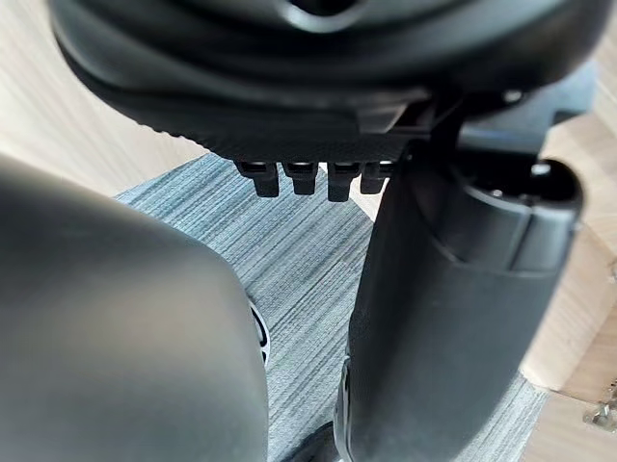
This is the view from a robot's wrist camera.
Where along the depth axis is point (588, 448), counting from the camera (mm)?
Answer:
494 millimeters
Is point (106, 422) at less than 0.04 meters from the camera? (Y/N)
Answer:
N
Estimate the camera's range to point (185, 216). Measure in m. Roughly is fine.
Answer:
0.58 meters
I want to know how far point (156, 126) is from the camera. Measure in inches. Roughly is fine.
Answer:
2 inches
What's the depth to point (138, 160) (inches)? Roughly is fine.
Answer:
19 inches
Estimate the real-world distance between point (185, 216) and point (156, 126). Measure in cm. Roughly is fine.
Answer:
58 centimeters
